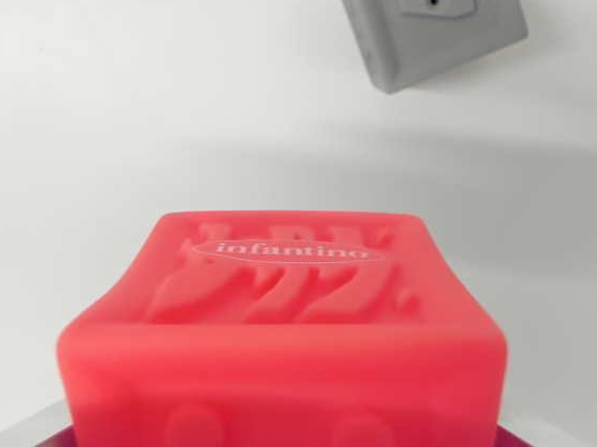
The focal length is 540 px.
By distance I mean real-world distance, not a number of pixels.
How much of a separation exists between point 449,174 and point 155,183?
0.475ft

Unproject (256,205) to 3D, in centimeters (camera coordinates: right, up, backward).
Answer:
(-2.1, 0.9, -26.9)

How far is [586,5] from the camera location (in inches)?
9.38

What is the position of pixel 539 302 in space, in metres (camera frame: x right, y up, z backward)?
(0.125, -0.041, -0.281)

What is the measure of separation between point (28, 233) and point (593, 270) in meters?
0.29

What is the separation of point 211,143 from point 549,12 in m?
0.17

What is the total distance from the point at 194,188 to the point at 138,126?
0.04m

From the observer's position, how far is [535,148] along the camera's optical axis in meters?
0.26

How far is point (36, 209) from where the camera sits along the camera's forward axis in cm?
27.2

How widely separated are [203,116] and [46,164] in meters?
0.08

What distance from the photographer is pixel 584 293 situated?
27.9cm

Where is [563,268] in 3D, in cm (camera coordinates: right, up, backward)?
(13.5, -2.3, -27.5)

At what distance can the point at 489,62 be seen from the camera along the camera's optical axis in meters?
0.25

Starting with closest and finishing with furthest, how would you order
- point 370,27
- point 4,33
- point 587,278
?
point 370,27, point 4,33, point 587,278

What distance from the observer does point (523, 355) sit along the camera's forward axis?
29.1cm

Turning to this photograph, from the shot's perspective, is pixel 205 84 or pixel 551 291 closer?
pixel 205 84

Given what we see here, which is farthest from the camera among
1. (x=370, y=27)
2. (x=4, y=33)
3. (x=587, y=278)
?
(x=587, y=278)

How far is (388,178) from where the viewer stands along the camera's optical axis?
264 mm

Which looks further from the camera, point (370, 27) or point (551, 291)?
point (551, 291)

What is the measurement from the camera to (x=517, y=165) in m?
0.26

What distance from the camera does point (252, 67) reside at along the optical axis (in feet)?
0.82

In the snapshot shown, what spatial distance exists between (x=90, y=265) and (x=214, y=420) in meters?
0.23
